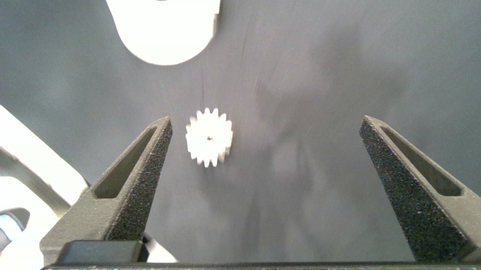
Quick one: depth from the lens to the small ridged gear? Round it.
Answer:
11 in.
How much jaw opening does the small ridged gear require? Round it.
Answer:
2 in.
